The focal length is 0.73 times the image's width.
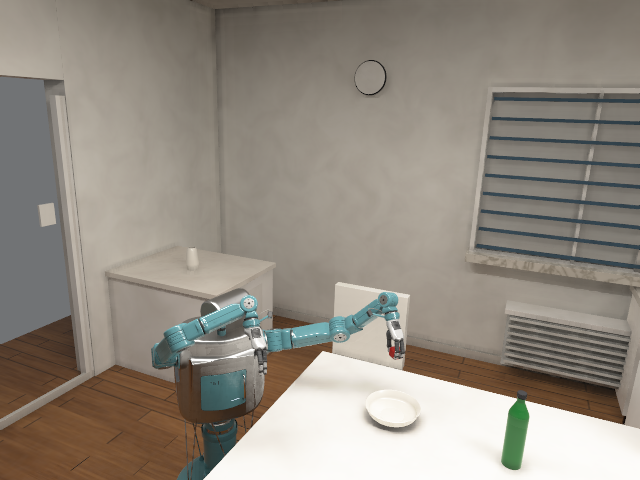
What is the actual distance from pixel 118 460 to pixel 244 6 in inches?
149.11

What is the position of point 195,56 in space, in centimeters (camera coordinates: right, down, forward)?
(-113.1, -166.7, 430.3)

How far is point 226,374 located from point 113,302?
2.102m

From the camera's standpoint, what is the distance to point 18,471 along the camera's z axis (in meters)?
2.751

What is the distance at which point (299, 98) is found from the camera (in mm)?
4320

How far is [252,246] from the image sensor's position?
193.17 inches

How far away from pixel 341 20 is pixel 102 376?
137.95 inches

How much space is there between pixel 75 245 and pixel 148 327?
2.654 feet

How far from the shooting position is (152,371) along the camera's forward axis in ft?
12.303

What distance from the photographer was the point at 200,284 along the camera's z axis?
3470mm

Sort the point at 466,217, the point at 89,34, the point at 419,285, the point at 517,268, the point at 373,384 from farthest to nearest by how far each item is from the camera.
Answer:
the point at 419,285 > the point at 466,217 > the point at 517,268 > the point at 89,34 > the point at 373,384

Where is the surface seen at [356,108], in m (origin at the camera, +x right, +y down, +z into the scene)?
(0.318, -1.145, 4.124)

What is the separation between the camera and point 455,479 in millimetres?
1727

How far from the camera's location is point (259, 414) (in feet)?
10.932

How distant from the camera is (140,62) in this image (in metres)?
3.731

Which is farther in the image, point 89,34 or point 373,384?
point 89,34

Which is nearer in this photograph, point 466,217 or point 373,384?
point 373,384

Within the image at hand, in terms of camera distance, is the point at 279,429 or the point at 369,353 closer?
the point at 279,429

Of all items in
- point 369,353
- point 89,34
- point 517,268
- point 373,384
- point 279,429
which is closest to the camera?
point 279,429

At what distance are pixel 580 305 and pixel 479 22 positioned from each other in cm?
233.2

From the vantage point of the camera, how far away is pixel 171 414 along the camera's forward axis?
3.303 meters

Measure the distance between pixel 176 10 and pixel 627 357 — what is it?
4455mm

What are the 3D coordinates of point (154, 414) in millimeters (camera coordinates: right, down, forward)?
(-1152, 1215, 3297)
